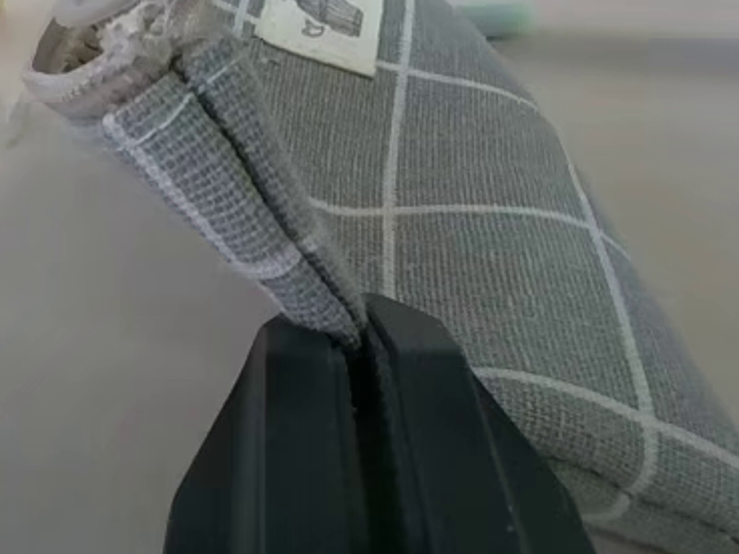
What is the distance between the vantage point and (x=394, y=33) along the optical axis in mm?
164

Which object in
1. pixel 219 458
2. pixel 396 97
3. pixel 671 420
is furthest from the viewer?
pixel 396 97

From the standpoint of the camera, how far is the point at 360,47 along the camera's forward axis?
159 mm

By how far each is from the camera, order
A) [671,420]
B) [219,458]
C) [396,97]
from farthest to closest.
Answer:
1. [396,97]
2. [671,420]
3. [219,458]

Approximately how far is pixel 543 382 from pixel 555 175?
0.058 meters

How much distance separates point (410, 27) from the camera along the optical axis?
0.166m

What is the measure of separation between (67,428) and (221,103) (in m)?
0.085

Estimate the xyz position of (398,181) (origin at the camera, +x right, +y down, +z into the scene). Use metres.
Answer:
(0.005, -0.017, 0.139)

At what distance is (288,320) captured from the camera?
0.080 meters

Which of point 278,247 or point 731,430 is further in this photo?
point 731,430

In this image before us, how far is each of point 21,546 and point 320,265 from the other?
69mm

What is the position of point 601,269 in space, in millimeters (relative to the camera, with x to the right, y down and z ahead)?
(38, -1, 139)

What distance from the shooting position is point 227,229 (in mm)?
71

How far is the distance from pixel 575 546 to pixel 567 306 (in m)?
0.066

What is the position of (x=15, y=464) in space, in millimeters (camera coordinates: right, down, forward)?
(-57, 31, 122)

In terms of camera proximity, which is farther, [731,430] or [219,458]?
[731,430]

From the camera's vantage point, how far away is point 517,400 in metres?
0.112

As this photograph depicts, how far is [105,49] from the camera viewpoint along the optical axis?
0.068 meters

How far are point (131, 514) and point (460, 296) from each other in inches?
2.32

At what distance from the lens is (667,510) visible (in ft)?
0.370

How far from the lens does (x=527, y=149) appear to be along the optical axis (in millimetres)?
159
